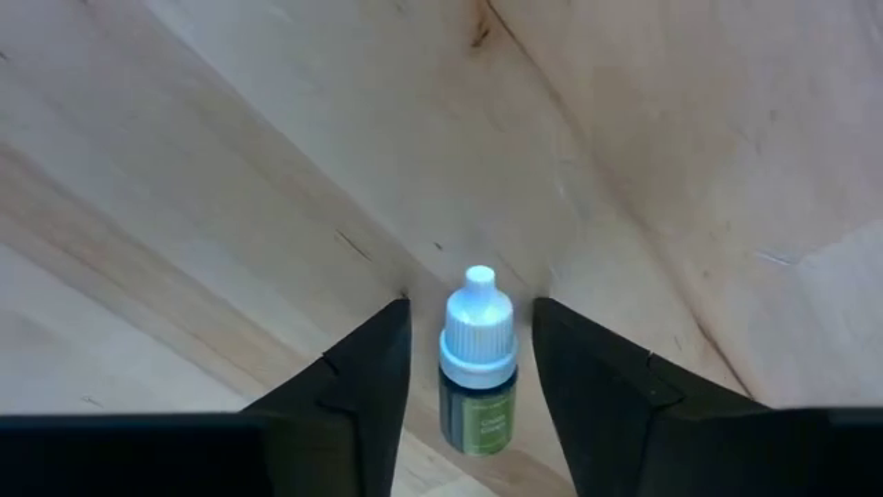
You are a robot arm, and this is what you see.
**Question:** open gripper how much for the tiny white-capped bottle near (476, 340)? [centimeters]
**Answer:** Roughly 1.7 cm.

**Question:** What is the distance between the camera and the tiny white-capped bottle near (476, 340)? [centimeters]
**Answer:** Roughly 9.4 cm.

